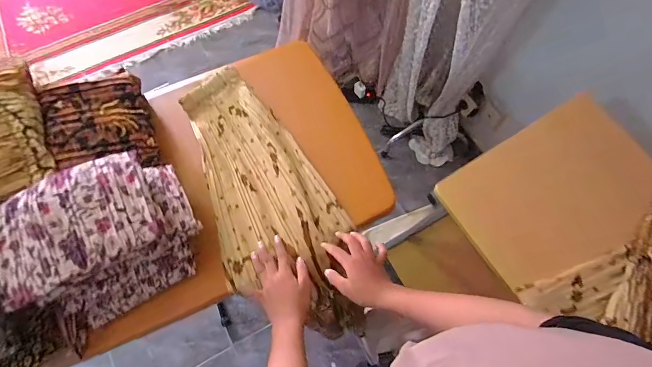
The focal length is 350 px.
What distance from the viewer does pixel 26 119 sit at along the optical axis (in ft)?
1.964

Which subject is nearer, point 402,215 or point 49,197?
point 49,197

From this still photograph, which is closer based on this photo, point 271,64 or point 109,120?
point 109,120

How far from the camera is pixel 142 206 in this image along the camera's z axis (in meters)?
0.514

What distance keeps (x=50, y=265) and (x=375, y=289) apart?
0.467m

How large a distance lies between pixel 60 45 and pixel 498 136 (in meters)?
2.134

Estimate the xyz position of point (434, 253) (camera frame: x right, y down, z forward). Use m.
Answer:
(0.417, 0.268, 1.349)

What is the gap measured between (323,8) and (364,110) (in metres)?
0.510

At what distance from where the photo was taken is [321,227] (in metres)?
0.651

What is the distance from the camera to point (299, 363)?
47.7 centimetres

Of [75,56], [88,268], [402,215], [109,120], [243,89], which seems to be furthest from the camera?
[75,56]

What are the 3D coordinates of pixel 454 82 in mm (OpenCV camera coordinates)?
(390, -308, 1064)

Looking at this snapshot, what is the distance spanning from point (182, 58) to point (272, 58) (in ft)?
3.529

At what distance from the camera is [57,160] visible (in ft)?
1.991

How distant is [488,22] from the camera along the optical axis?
0.810 metres

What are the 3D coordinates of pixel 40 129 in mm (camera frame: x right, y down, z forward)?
(-499, -94, 614)

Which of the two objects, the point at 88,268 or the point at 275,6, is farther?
the point at 275,6

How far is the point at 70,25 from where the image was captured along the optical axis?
1.852 metres

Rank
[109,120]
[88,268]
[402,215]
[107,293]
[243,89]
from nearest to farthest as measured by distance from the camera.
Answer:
[88,268] < [107,293] < [109,120] < [243,89] < [402,215]

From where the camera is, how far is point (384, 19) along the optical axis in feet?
3.970

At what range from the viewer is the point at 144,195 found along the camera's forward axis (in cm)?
52.3

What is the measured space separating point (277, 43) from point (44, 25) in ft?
4.125

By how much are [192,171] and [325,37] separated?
0.807 m
